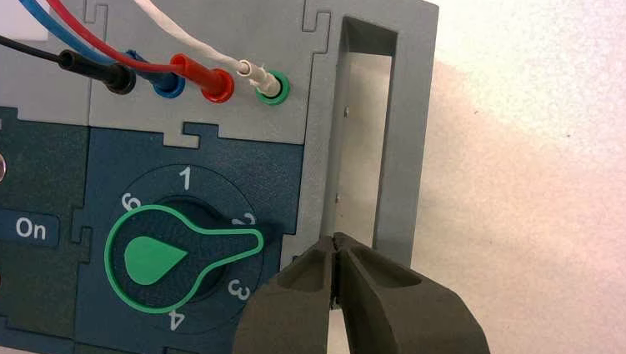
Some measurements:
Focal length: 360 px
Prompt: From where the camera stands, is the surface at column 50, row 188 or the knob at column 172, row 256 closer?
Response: the knob at column 172, row 256

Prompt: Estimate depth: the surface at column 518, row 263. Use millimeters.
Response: ~212mm

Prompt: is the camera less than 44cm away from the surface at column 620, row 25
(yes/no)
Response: yes

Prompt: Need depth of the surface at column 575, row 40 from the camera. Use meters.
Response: ~0.205m

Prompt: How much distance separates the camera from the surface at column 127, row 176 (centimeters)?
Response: ~15.4cm

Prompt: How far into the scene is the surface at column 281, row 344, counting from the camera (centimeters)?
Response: ~6.9cm

